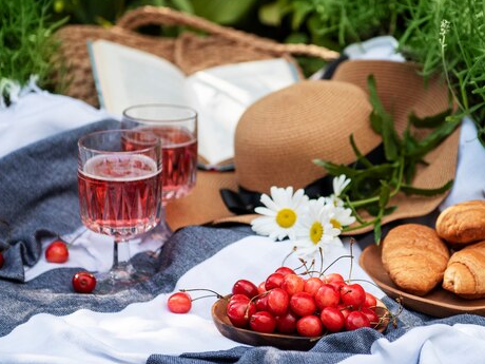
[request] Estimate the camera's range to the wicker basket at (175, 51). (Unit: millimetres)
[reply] 1874 millimetres
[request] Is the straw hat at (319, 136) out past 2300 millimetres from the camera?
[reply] no
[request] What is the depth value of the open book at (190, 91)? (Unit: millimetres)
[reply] 1752 millimetres
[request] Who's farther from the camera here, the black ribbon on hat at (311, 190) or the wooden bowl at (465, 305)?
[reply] the black ribbon on hat
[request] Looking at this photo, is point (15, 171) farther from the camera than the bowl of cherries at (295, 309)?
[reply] yes
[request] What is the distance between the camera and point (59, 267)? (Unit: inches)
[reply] 55.5 inches
